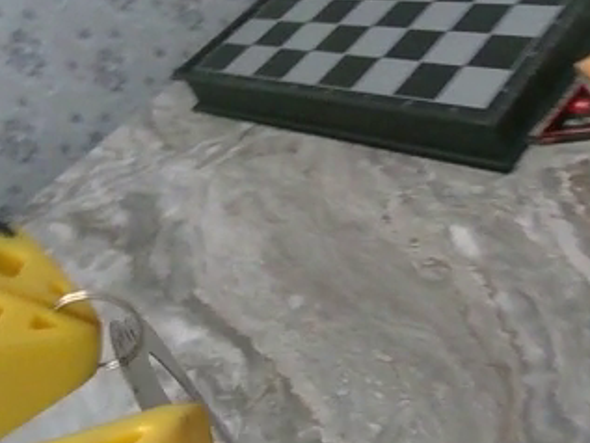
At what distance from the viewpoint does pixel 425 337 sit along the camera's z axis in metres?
0.410

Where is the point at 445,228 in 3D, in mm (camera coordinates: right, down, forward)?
(97, 4, 462)

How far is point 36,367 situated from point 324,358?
0.269 metres

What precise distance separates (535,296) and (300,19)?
0.383 m

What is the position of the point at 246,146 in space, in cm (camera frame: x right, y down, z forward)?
(-4.0, -6.5, 63.5)

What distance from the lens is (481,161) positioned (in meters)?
0.481

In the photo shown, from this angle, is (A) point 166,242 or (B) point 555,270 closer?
(B) point 555,270

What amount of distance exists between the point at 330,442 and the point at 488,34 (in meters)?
0.311

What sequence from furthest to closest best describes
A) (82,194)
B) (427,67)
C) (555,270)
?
(82,194) → (427,67) → (555,270)

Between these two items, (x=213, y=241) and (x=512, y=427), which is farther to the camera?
(x=213, y=241)

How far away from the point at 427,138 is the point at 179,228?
8.23 inches

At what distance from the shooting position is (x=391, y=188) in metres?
0.512

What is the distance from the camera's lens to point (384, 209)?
49.9cm

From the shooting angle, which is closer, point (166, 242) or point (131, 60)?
point (166, 242)

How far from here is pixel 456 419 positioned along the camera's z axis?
365 millimetres

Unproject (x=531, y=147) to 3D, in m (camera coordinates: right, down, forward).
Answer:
(0.161, -0.050, 0.476)

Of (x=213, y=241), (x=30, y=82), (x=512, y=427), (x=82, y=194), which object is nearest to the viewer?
(x=512, y=427)

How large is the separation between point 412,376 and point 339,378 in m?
0.044

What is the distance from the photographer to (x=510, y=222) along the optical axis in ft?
1.440

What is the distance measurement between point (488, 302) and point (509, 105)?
0.133 m

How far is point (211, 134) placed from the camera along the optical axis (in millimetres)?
675

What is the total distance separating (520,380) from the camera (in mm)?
364

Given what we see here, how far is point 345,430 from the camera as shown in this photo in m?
0.392
